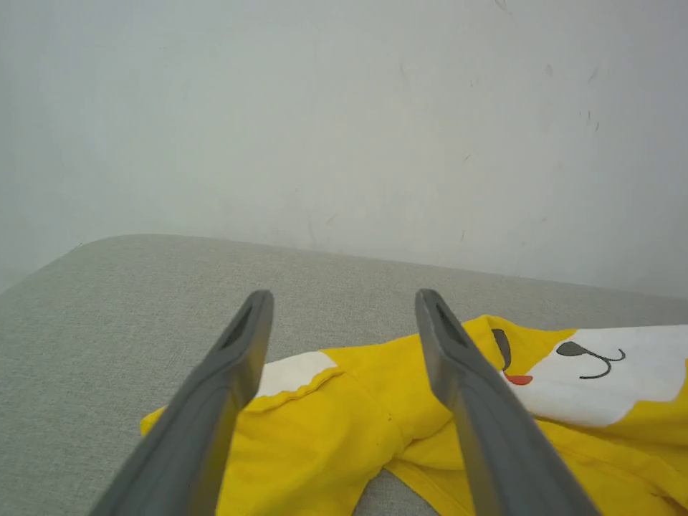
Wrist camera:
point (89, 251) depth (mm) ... 443
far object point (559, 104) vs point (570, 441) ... point (559, 104)
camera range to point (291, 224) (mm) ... 640
